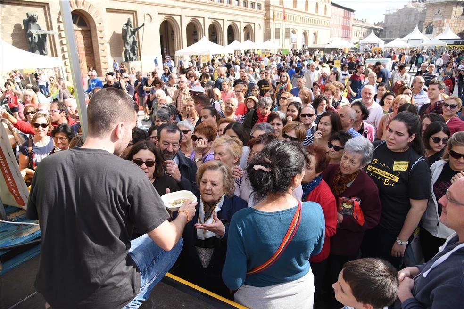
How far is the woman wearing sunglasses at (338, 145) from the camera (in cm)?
329.7
